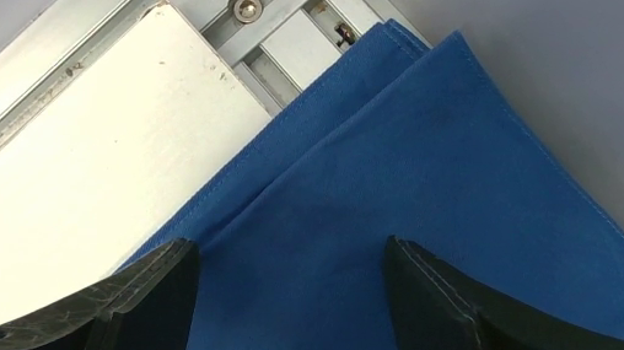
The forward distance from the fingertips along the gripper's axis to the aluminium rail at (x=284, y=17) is 3.2 inches.
